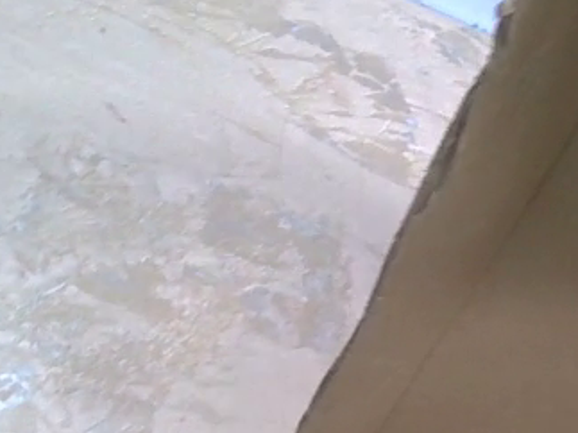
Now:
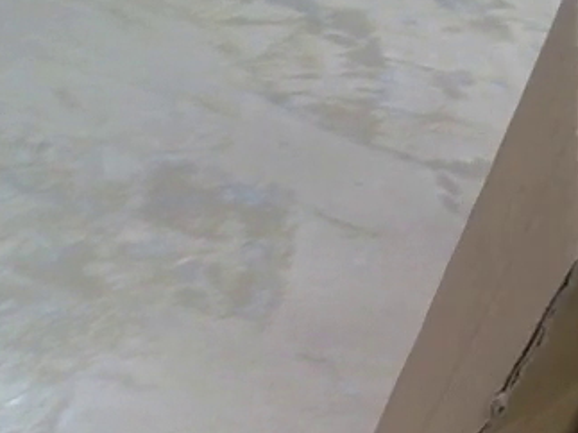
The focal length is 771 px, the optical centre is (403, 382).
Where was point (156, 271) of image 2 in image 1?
[224, 297]
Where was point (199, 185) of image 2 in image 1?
[255, 211]
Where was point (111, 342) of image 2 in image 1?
[188, 370]
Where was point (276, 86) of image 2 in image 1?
[315, 120]
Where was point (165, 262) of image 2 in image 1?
[231, 288]
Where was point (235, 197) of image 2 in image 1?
[290, 227]
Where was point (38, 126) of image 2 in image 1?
[89, 137]
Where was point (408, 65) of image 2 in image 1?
[428, 112]
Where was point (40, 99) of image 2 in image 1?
[87, 110]
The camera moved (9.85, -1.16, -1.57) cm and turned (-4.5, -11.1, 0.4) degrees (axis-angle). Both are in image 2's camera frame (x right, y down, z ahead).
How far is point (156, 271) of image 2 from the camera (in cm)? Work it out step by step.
Match in image 1: (224, 297)
Lens distortion: small
Corrected for the turn = (224, 297) rotated by (4.5, 11.1, -0.4) degrees = (375, 239)
Parallax in x = 375 - 156 = 219 px
Pixels from centre = 375 - 403 = -28 px
Depth = (focal length × move right - pixels from centre × move ahead) / parallax = (771 × 9.85 - (-28) × (-1.57)) / 219 = (7594.35 - 43.96) / 219 = 7550.39 / 219 = 34.5 cm
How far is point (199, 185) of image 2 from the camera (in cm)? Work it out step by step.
Match in image 1: (255, 211)
Lens distortion: small
Corrected for the turn = (255, 211) rotated by (4.5, 11.1, -0.4) degrees = (403, 150)
Parallax in x = 403 - 199 = 204 px
Pixels from centre = 403 - 403 = 0 px
Depth = (focal length × move right - pixels from centre × move ahead) / parallax = (771 × 9.85 - 0 × (-1.57)) / 204 = (7594.35 - 0) / 204 = 7594.35 / 204 = 37.2 cm
